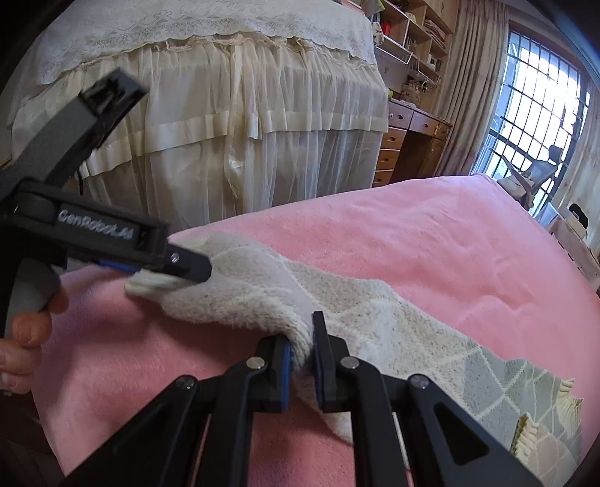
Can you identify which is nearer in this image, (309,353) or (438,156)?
(309,353)

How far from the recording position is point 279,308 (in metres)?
0.103

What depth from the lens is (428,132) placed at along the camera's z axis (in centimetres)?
138.6

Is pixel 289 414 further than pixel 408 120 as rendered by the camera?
No

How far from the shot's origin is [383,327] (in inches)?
6.46

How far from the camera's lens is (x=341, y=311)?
0.169 m

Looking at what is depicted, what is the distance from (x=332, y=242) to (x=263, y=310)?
0.501 feet

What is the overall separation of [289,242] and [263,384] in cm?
16.9

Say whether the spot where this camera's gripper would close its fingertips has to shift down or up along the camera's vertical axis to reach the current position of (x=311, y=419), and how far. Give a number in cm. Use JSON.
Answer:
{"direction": "down", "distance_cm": 7.3}

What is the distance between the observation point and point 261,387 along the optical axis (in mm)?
69

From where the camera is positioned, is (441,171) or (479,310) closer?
(479,310)

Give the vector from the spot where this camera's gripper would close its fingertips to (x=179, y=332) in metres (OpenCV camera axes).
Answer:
(-0.091, 0.019, 0.018)

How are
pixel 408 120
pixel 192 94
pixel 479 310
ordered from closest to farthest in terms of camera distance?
pixel 479 310, pixel 192 94, pixel 408 120

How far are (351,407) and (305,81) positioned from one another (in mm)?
823

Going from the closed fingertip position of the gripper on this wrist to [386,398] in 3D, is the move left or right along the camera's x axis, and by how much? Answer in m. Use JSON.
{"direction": "right", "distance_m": 0.024}

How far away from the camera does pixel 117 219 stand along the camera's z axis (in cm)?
6.8

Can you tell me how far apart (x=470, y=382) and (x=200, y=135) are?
0.708m

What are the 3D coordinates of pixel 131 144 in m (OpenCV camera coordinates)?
(-0.445, -0.300, 0.426)

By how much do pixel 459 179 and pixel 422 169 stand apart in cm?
130.6

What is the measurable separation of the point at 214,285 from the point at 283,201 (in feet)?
2.478

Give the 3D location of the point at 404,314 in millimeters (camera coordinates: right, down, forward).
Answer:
(92, 50, 184)

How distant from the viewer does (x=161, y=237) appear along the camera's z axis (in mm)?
78

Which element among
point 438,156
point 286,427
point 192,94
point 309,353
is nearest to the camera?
point 309,353

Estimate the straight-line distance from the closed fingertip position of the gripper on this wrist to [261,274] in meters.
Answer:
0.037

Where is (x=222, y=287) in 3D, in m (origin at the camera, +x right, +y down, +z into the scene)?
(-0.046, 0.017, 0.127)

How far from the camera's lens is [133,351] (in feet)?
0.411

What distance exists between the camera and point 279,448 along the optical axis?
0.363 ft
